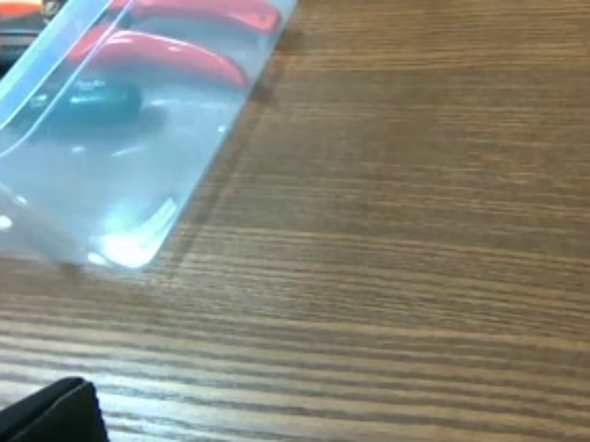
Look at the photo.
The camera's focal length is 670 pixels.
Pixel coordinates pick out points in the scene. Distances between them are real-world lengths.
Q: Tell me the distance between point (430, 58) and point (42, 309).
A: approx 184 millimetres
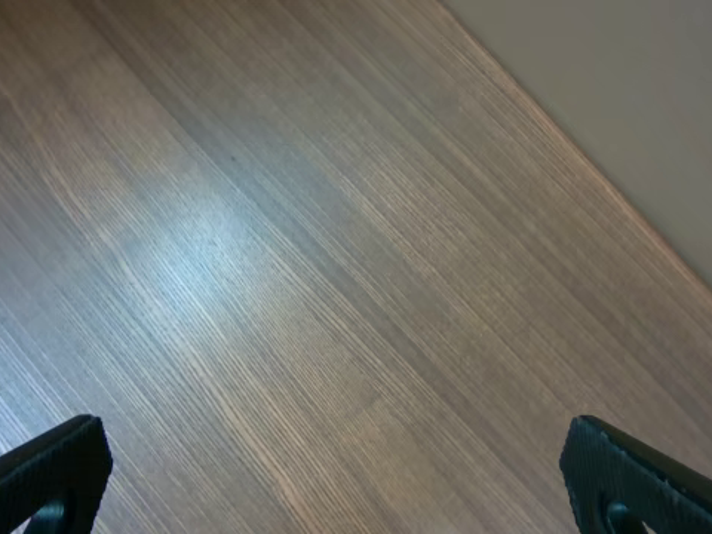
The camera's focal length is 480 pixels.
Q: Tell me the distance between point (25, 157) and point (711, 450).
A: approx 592 millimetres
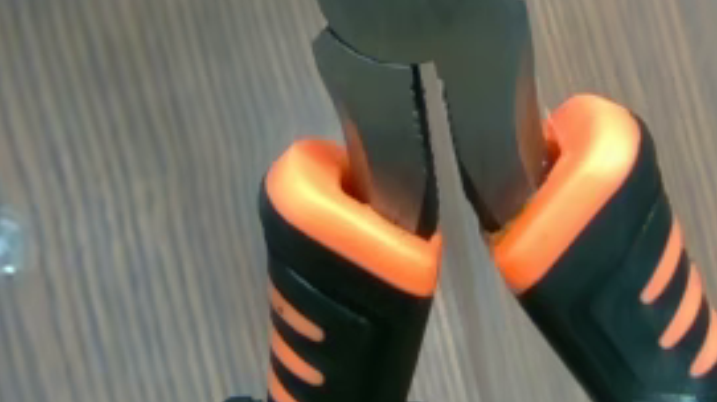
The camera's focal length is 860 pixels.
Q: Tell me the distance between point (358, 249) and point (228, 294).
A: approx 90 millimetres
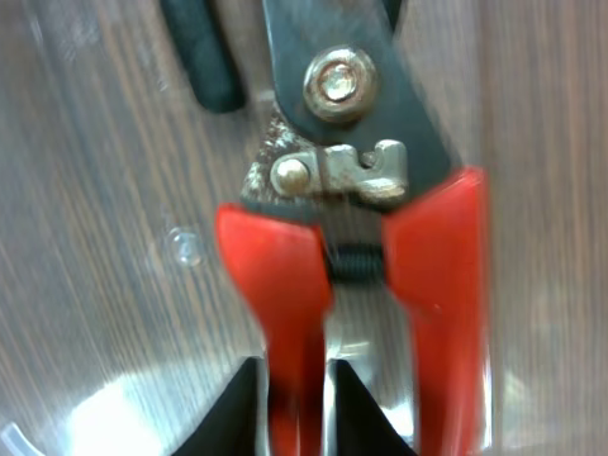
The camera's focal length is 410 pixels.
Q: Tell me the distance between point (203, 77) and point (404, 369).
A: approx 101 millimetres
